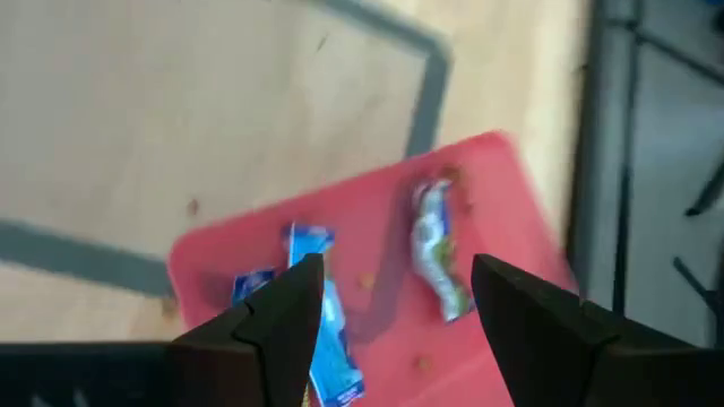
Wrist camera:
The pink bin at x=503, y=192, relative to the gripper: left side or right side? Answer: Right
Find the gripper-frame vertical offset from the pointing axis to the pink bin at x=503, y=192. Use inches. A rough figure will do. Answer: 2 in down
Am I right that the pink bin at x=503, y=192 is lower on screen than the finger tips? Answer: No
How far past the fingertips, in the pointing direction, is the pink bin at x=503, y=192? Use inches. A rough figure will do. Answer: 9 in
